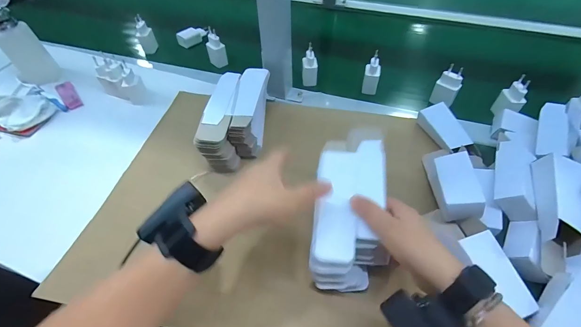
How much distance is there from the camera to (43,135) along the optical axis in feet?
1.74

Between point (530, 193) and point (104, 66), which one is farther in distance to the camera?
point (104, 66)

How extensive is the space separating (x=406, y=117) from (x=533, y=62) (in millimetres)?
766

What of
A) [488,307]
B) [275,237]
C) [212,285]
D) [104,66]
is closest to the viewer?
[488,307]

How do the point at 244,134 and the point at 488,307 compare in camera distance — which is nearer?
the point at 488,307

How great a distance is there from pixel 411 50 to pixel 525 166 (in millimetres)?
887

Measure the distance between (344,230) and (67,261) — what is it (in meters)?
0.34

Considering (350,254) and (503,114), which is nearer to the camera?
(350,254)

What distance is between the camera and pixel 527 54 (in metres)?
0.95

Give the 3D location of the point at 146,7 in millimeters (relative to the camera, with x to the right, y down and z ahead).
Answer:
(-719, -778, 1467)

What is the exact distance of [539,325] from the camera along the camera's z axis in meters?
0.28

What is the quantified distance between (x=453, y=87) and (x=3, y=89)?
84.8 cm

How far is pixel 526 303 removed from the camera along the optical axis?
0.980 ft

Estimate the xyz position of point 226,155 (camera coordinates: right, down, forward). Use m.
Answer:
(-0.095, -0.012, 0.434)

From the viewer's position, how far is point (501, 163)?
1.268 feet

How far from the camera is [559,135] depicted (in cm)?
41.2

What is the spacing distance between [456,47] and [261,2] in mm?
916

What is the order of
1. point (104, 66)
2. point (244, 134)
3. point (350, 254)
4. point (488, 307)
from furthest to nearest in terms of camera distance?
point (104, 66) > point (244, 134) > point (350, 254) > point (488, 307)

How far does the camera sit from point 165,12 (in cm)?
154.9

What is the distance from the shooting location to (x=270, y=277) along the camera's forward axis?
13.74 inches

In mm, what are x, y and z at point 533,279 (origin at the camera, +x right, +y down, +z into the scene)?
(278, 132, 329)

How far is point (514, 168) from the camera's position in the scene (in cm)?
37.0

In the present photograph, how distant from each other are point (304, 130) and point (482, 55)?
0.84 meters
